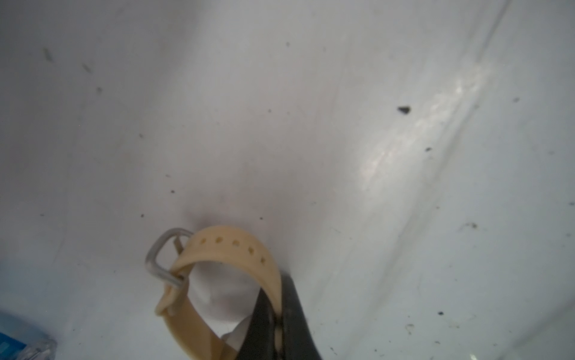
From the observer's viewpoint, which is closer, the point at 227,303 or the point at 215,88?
the point at 215,88

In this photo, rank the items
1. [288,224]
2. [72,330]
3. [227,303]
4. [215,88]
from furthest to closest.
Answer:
1. [72,330]
2. [227,303]
3. [288,224]
4. [215,88]

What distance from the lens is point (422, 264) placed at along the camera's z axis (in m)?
0.09

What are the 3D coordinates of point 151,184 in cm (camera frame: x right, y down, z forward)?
(-4.8, 0.3, 7.3)

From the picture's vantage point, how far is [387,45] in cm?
5.0

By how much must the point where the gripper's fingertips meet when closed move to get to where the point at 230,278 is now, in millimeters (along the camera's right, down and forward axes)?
(-26, -5, 1)

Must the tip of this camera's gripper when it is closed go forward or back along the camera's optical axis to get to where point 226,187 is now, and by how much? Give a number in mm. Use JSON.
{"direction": "back", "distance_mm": 23}

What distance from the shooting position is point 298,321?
0.07 m

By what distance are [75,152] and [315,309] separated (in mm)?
119

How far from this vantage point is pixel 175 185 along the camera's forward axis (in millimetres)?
73

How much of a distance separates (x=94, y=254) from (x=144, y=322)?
2.19 inches

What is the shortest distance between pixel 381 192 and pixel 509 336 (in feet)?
0.39

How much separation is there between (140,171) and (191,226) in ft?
0.09

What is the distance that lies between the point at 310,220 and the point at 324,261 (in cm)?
2.3

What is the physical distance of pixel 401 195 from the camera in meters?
0.07

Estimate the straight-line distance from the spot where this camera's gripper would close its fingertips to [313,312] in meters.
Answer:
0.03

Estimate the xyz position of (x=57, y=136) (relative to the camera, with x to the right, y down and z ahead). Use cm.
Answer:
(-7.5, -1.2, 6.7)

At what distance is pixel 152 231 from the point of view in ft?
0.28

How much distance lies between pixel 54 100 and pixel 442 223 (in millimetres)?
134

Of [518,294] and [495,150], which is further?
[518,294]

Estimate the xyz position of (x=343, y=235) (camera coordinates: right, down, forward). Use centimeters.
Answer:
(2.3, 2.2, 8.0)

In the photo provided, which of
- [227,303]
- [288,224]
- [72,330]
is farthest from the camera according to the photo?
[72,330]

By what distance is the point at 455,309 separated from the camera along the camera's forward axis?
0.10 meters

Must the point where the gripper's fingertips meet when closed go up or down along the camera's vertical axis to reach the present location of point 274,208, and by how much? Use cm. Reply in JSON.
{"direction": "up", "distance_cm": 3.9}

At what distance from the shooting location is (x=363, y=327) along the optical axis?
0.11 meters

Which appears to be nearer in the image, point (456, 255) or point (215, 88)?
point (215, 88)

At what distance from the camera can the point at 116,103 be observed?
6.0 cm
